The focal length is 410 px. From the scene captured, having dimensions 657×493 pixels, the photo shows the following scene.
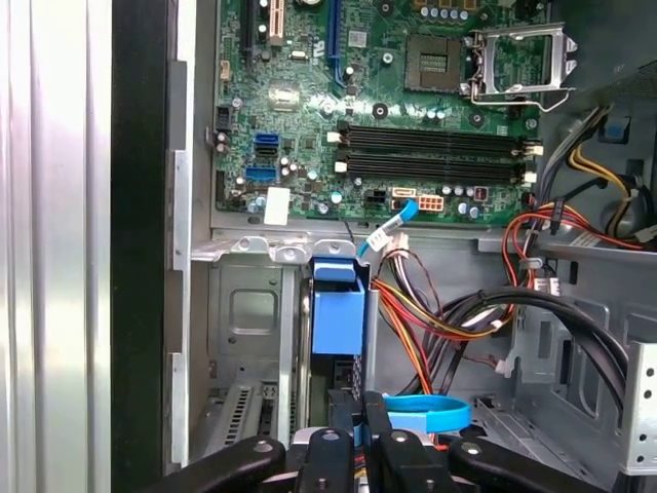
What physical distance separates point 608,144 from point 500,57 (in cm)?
11.7

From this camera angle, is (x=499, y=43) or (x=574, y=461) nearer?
(x=574, y=461)

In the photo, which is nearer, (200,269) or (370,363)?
(370,363)

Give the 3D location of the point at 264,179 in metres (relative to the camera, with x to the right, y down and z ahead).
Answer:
(-0.046, -0.052, 0.293)

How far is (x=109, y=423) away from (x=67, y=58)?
28.1 centimetres

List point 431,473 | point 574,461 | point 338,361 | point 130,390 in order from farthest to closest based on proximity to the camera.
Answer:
point 574,461 > point 338,361 > point 130,390 > point 431,473

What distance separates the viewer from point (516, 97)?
0.983 ft

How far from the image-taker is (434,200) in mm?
301

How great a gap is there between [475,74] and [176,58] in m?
0.234

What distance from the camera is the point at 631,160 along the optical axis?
32.9 cm

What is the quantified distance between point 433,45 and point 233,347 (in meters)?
0.276

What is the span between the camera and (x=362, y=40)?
0.297 meters

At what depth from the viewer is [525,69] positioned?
0.307m

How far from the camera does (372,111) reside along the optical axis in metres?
0.301

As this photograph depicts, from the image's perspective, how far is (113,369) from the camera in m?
0.147

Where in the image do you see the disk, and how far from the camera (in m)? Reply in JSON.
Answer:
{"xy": [337, 318], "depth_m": 0.169}

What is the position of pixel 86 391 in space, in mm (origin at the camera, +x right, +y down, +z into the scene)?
(-194, 112, 322)

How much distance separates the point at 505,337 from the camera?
0.338 meters
